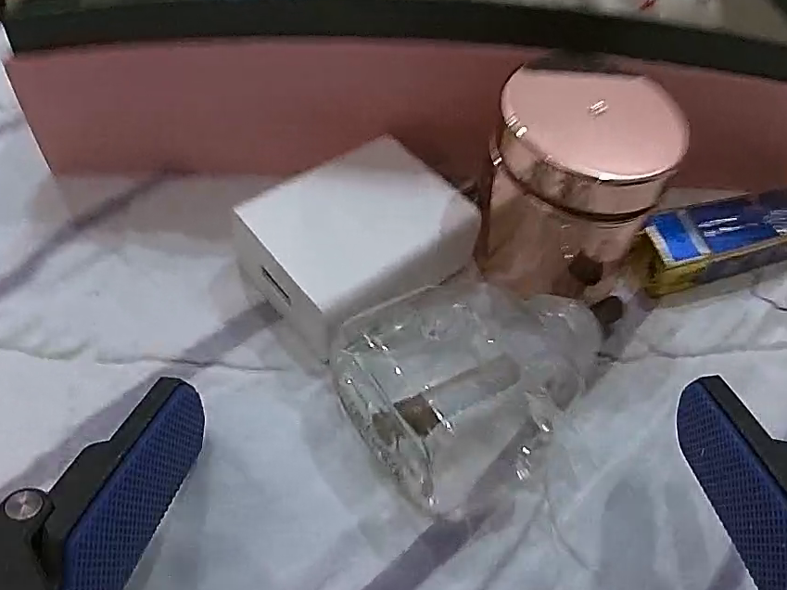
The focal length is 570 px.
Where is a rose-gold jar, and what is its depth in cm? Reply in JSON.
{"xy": [586, 152], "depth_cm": 11.7}
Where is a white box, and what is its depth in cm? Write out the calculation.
Pixel: (369, 227)
Endpoints: (264, 294), (440, 176)
Span in the image = √((440 − 264)² + (294 − 176)²) = 212 px
Actual span ≈ 5.3 cm
Distance = focal length × actual span ÷ span in the image = 570 × 5.3 ÷ 212 = 14.2 cm
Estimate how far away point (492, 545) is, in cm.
10.4
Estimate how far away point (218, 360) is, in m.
0.125
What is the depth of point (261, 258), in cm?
12.8
